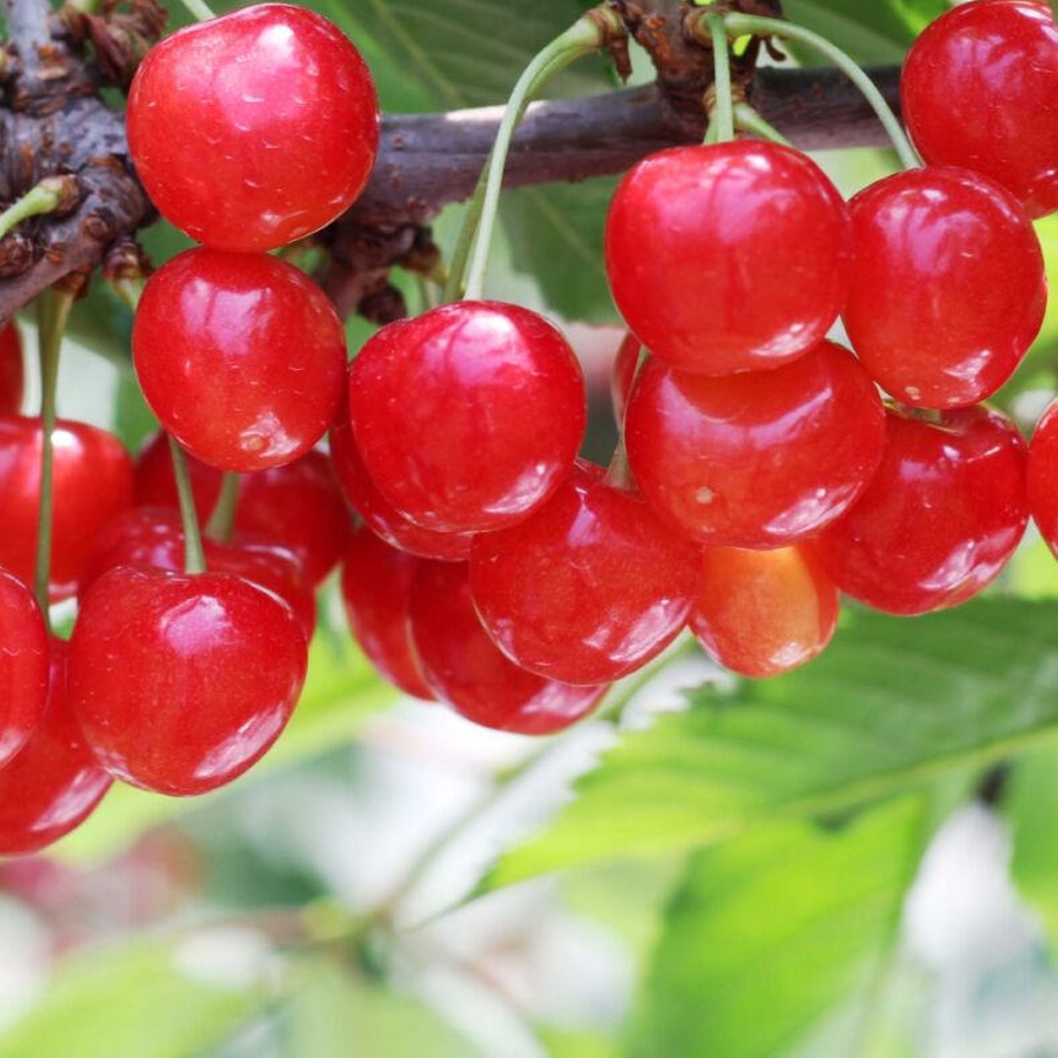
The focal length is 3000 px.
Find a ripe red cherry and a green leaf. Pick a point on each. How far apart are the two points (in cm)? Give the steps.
Ripe red cherry: pixel (755, 447), depth: about 25.3 cm
Green leaf: pixel (855, 727), depth: about 37.0 cm
Offset across the image: about 4.6 cm
Depth offset = 37.0 - 25.3 = 11.7 cm
Total distance = sqrt(offset across the image^2 + depth offset^2) = sqrt(4.6^2 + 11.7^2) = 12.6 cm
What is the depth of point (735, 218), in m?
0.246
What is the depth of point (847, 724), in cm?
37.0
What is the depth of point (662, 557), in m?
0.265
